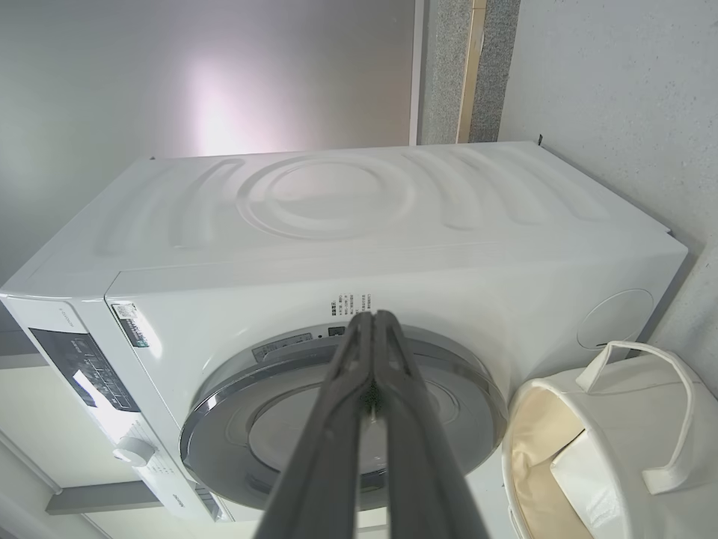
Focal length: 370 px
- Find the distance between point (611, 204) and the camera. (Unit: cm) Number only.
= 53.1
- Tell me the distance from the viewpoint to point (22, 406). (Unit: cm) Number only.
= 142.1
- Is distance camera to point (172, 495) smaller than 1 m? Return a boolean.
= true
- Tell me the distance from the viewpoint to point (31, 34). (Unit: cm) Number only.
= 101.0
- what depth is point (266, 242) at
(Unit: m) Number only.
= 0.468
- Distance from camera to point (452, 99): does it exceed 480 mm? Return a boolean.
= true
